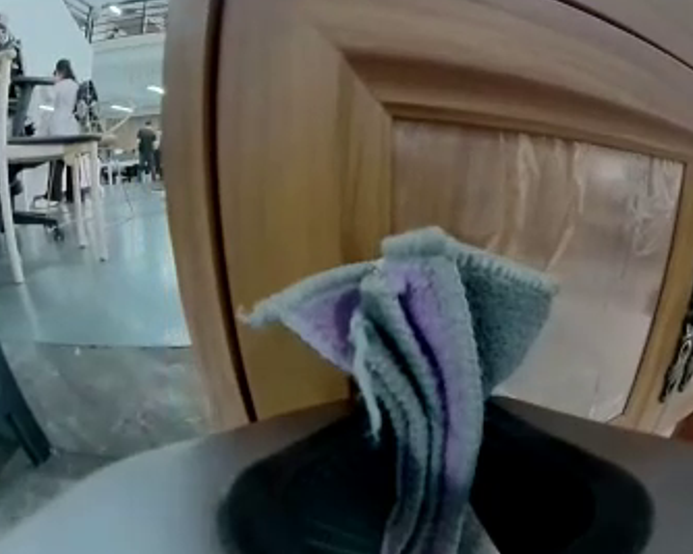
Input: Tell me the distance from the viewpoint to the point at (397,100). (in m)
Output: 0.086 m
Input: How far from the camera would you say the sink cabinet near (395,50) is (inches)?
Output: 3.1 in
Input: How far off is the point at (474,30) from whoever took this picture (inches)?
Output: 3.0 in
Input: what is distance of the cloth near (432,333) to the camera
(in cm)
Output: 7.6 cm
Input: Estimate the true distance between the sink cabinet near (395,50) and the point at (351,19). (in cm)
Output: 1.6 cm
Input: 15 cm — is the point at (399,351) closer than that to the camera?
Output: Yes
